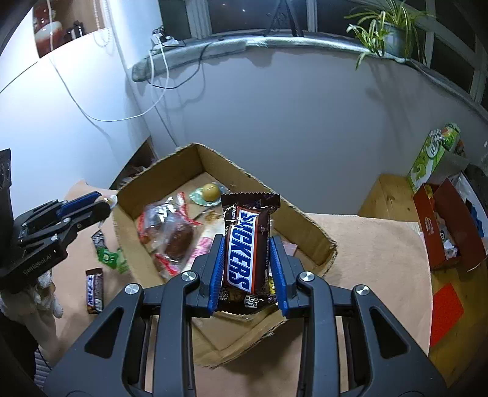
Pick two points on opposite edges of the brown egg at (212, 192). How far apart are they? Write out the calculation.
True size ≈ 2.8 cm
Edge pixels: (201, 192), (220, 192)
Size in the image = 220 − 201 = 19 px
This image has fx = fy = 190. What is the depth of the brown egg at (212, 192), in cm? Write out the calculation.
Depth = focal length × true size / size in the image = 190 × 2.8 / 19 = 28.0 cm
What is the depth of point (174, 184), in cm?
30.1
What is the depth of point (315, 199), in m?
0.80
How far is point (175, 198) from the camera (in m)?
0.26
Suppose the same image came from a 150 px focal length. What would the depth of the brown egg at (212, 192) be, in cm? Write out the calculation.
Depth = focal length × true size / size in the image = 150 × 2.8 / 19 = 22.1 cm
